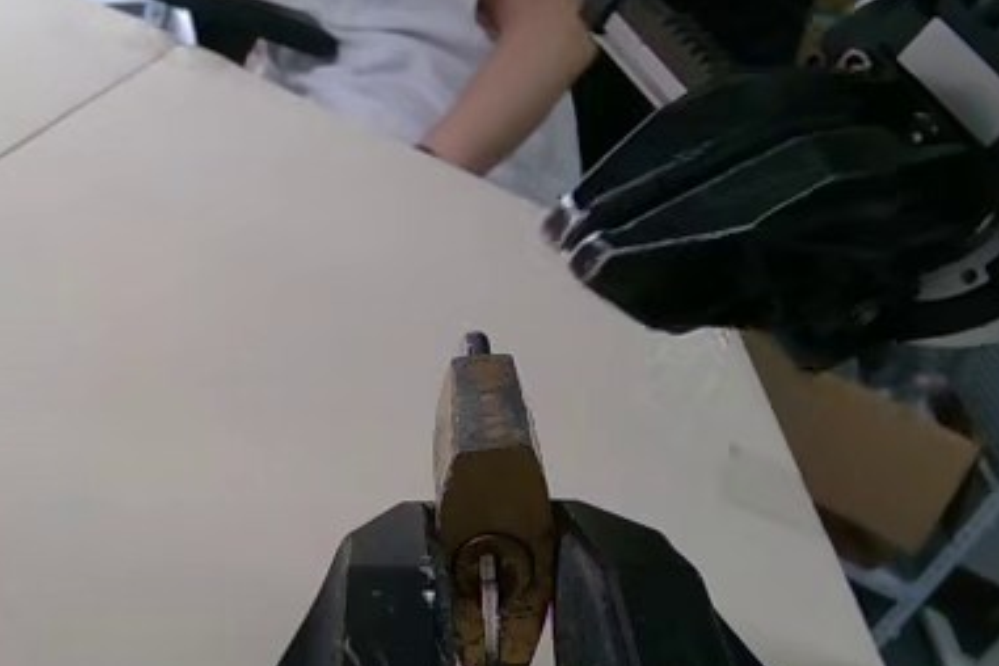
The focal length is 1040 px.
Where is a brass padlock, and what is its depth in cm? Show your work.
Pixel: (491, 509)
Opposite edges: (436, 518), (549, 498)
Size in pixels = sqrt((549 - 436)^2 + (518 - 498)^2) = 115 px
True size: about 1.1 cm
Depth = focal length * true size / size in pixels = 1040 * 1.1 / 115 = 9.9 cm
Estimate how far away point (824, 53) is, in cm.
15.2
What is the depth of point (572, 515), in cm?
9.2
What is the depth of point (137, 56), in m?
0.60
